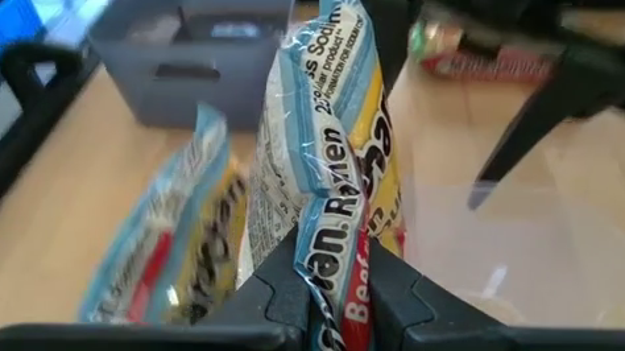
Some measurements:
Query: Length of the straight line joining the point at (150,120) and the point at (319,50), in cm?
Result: 25.8
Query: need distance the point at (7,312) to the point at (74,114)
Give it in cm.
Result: 17.6
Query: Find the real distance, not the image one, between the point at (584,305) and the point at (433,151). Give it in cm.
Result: 13.1
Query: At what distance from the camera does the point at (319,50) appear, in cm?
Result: 11.1
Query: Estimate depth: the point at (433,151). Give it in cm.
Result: 32.1
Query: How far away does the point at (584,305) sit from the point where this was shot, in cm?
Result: 24.4
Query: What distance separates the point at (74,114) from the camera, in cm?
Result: 34.8
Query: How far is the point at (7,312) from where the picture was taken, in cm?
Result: 23.5
